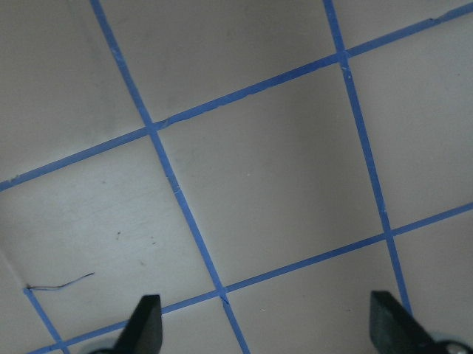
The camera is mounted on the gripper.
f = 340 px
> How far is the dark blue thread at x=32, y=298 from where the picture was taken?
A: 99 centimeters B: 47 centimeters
B
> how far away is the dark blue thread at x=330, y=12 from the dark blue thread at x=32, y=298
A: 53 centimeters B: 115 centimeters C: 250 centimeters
A
